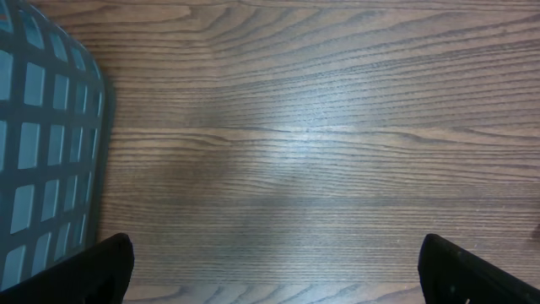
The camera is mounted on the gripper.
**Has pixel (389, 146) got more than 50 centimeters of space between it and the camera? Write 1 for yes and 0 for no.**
0

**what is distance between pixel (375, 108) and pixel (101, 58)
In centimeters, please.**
About 28.3 centimeters.

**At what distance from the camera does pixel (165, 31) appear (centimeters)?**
About 27.5 centimeters from the camera.

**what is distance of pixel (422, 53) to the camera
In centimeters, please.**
I'd estimate 28.3 centimeters.

